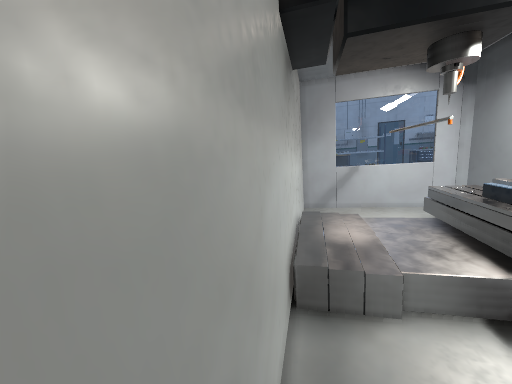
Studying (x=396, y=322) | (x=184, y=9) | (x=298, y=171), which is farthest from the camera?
(x=298, y=171)

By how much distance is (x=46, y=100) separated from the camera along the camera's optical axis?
7.4 cm

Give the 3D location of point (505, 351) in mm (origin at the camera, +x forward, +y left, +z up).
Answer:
(560, -644, -412)

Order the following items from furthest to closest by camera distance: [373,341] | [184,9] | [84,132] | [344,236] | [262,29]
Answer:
[344,236], [373,341], [262,29], [184,9], [84,132]

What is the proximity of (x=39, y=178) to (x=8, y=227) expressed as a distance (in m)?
0.017

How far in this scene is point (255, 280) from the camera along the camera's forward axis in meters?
0.327

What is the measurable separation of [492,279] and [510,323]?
0.143m

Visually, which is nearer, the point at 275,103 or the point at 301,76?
the point at 275,103

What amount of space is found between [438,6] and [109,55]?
0.936m

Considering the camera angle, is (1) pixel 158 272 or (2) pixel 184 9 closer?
(1) pixel 158 272

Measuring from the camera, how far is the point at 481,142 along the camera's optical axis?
1.557 m

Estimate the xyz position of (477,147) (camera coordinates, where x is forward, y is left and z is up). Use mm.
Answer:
(1596, -1631, 328)

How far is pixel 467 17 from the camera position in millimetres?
642

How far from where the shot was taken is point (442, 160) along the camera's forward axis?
1768mm

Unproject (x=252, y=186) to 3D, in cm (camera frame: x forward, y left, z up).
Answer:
(32.5, 0.5, 0.8)

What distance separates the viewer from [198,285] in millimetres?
167

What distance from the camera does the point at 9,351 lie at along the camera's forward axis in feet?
0.208

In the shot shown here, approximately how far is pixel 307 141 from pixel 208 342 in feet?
6.487

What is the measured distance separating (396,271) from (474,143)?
1639mm

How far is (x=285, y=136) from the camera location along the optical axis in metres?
0.762

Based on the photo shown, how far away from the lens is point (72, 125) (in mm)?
82

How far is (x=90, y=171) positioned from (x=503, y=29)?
4.038 ft
